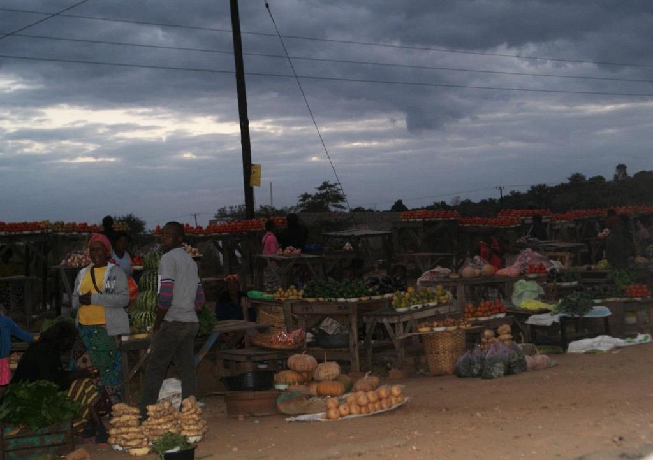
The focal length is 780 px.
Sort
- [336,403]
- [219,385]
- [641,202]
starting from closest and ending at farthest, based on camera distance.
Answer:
1. [336,403]
2. [219,385]
3. [641,202]

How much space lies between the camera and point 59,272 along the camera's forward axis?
57.5ft

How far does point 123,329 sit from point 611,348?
705 cm

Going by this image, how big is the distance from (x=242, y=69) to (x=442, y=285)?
8.18 metres

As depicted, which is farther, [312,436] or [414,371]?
[414,371]

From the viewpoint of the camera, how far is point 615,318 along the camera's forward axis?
12562 millimetres

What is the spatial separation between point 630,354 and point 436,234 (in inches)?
484

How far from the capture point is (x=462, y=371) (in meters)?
10.1

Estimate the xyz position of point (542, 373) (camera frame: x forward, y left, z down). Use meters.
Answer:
(9.77, -2.70, 1.79)

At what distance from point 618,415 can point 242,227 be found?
1253 cm

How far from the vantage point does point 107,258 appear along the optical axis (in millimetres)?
8852

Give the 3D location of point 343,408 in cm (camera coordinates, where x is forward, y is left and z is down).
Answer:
(789, -17, 181)

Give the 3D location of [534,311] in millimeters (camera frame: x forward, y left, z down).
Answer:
(12305, -3280, 1291)

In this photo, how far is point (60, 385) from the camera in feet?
25.0

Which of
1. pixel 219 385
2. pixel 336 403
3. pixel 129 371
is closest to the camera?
pixel 336 403

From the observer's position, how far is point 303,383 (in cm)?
948

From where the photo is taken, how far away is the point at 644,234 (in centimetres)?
2095

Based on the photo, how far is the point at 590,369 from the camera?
32.4 feet

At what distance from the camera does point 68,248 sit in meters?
21.0

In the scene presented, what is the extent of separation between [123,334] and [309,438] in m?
2.89

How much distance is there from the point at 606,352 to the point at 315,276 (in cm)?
645

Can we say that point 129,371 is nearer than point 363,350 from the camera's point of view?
Yes

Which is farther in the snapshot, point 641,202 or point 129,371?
point 641,202
